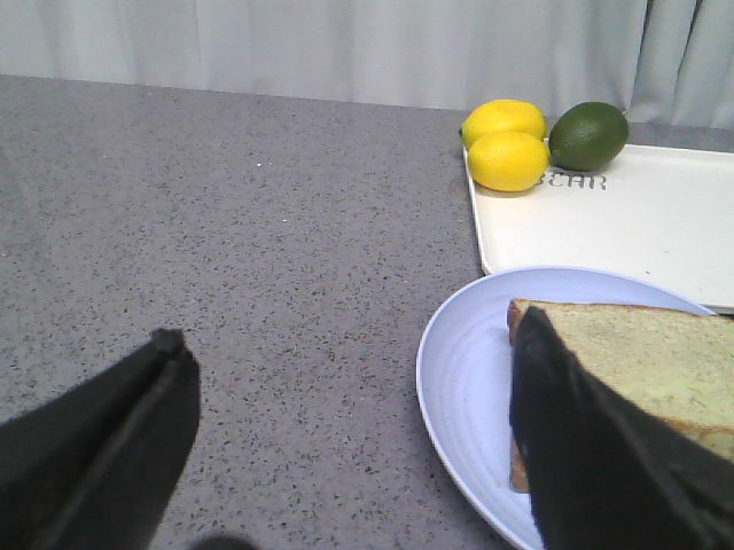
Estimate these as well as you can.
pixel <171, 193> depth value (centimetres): 51
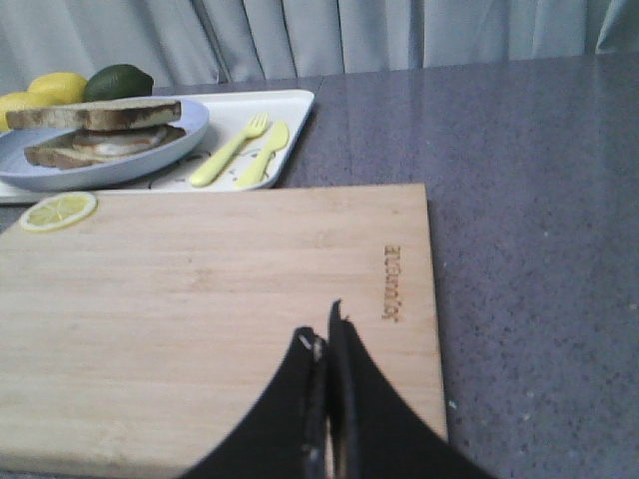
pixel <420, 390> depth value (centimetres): 22
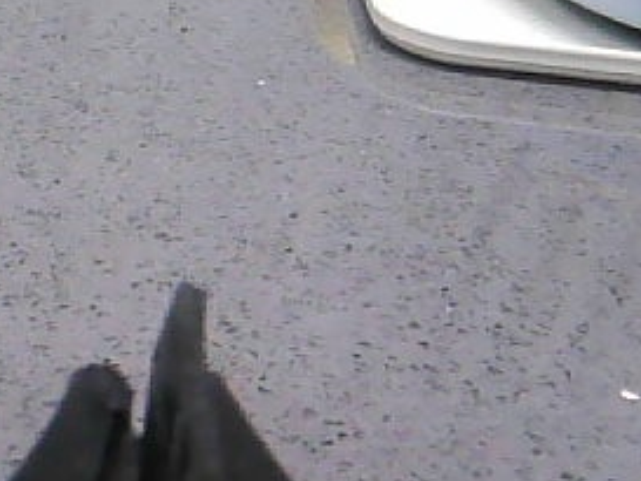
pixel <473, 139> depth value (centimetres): 39
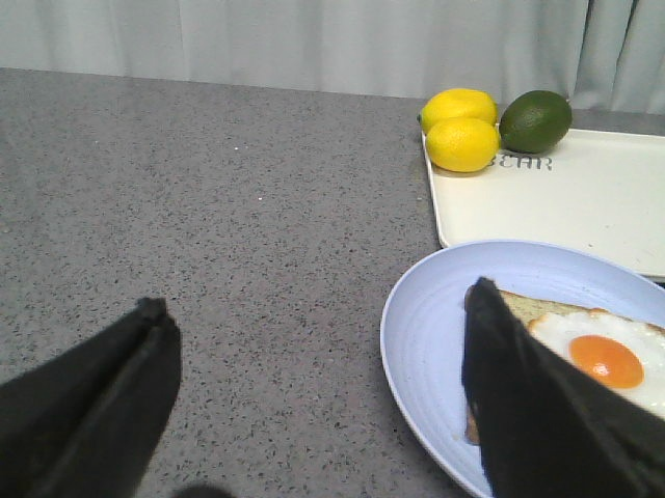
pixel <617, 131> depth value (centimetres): 66
